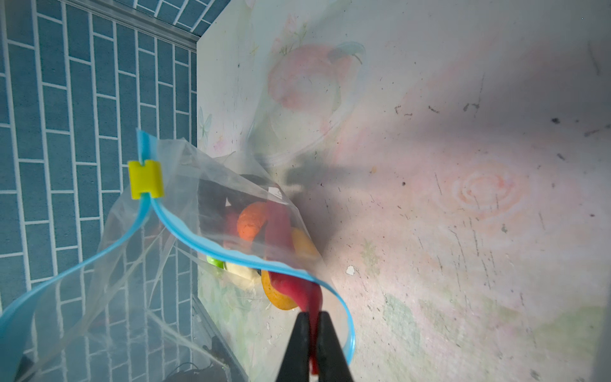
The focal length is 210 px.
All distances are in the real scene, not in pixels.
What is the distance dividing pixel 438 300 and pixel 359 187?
0.382 feet

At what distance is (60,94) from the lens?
1.562ft

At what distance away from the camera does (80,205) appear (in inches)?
20.39

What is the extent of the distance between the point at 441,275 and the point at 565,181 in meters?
0.09

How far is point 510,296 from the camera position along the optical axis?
0.474 feet

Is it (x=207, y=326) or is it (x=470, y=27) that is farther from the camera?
(x=207, y=326)

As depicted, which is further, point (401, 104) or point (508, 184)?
point (401, 104)

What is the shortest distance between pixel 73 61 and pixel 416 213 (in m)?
0.76

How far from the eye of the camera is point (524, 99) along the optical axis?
13.6 cm

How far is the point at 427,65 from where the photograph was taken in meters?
0.17

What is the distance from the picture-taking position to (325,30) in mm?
253

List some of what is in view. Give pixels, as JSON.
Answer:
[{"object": "chili", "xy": [307, 290]}]

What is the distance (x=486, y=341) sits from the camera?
0.15 metres

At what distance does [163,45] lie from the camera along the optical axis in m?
0.59

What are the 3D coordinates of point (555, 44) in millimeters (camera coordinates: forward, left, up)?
(126, -143, 86)

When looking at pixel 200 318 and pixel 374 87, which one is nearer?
pixel 374 87

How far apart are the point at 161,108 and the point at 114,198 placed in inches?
10.13

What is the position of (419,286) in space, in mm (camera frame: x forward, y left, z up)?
(188, -94, -70)
